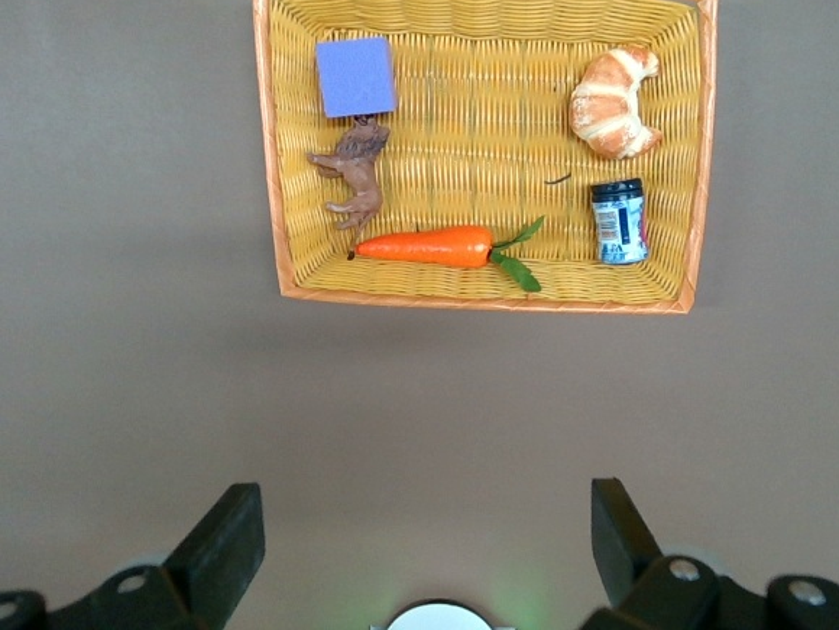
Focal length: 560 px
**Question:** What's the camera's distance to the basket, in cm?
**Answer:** 53.1 cm

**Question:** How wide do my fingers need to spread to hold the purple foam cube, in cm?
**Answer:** 6.1 cm

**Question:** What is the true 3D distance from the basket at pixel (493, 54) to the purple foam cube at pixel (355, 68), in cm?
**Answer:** 13.6 cm

